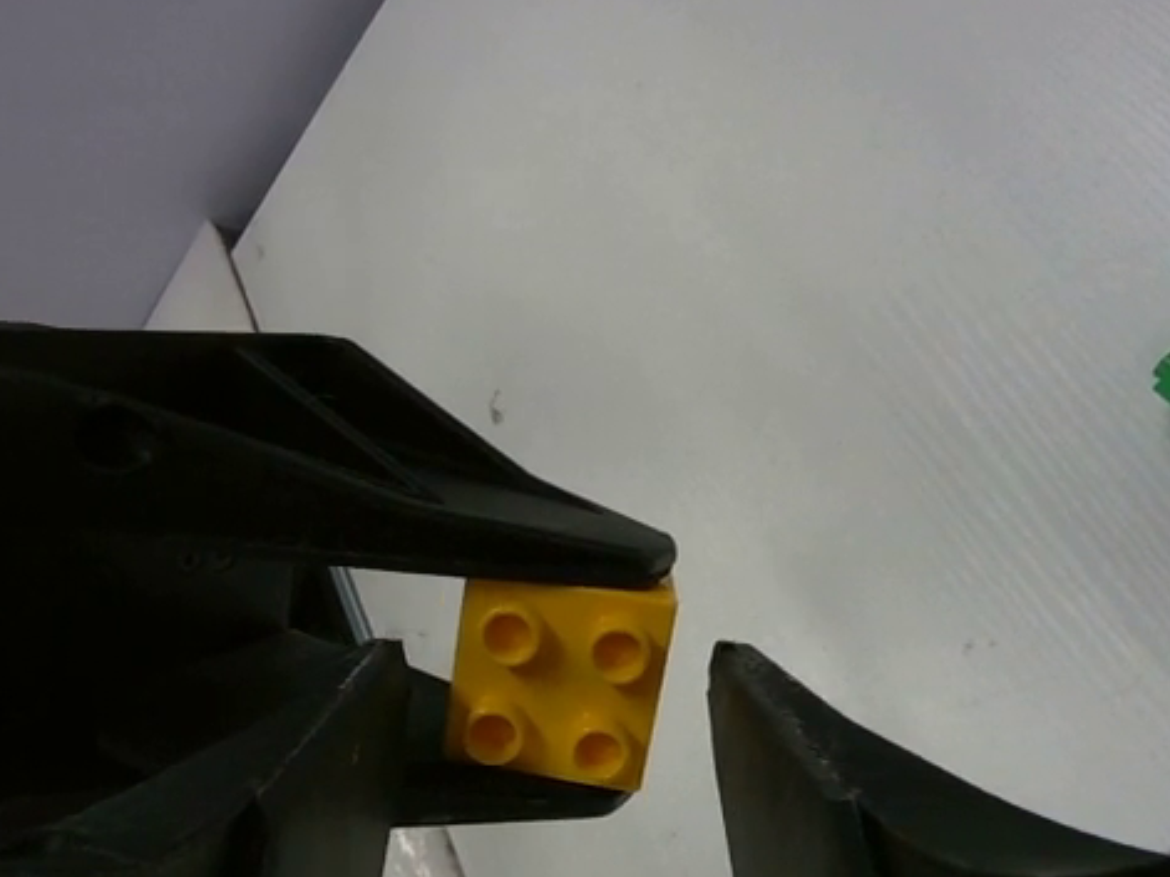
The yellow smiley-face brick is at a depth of 144 mm.
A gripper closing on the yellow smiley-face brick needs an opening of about 31 mm.
